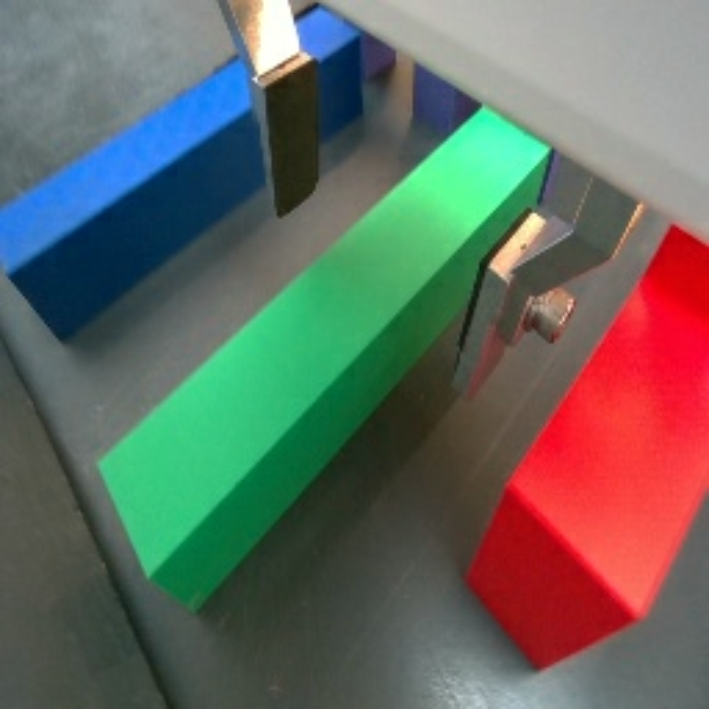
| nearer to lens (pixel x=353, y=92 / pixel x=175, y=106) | Pixel x=175, y=106 |
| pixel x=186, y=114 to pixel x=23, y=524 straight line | 15.9 centimetres |
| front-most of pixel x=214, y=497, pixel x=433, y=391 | Pixel x=214, y=497 |
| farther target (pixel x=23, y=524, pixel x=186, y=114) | Pixel x=186, y=114 |
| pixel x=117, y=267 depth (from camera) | 21.4 centimetres |
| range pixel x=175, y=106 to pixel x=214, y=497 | 16.8 centimetres |
